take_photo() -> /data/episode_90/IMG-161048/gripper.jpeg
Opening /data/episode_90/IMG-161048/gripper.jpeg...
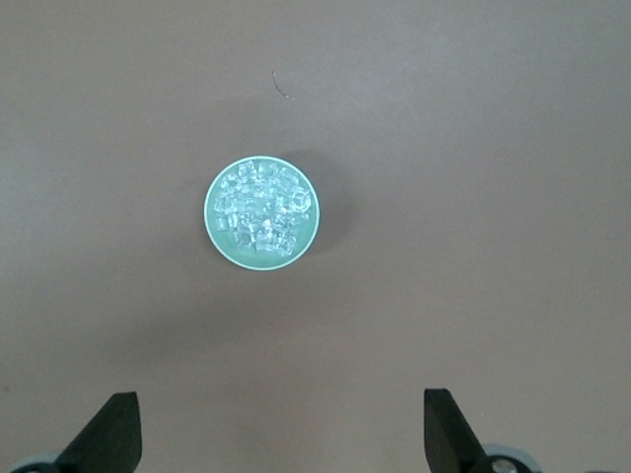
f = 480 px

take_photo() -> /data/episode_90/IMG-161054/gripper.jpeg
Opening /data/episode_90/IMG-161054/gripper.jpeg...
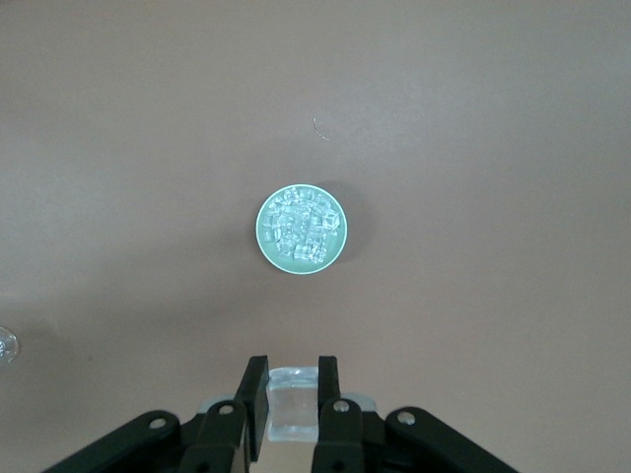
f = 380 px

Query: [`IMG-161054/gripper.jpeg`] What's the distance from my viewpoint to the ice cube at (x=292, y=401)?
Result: 159 millimeters
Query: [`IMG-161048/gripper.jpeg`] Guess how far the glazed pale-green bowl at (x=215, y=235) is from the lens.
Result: 571 millimeters
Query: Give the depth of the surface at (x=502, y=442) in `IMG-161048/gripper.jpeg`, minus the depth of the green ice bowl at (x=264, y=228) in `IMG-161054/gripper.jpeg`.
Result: 100 millimeters
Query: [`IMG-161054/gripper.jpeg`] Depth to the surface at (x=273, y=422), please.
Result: 164 millimeters
